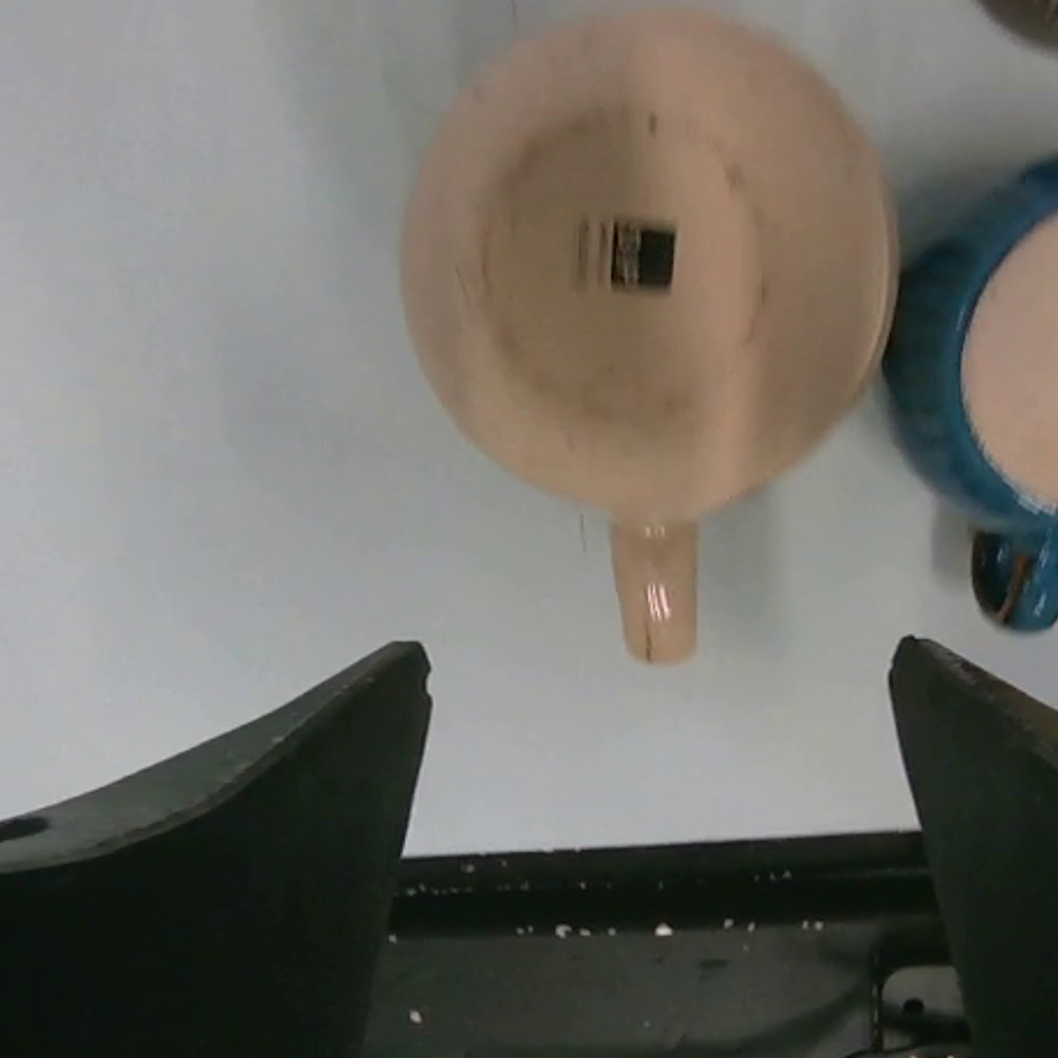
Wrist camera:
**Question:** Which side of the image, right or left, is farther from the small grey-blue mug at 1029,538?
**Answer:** left

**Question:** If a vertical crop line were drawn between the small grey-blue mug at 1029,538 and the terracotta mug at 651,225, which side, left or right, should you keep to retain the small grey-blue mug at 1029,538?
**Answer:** right

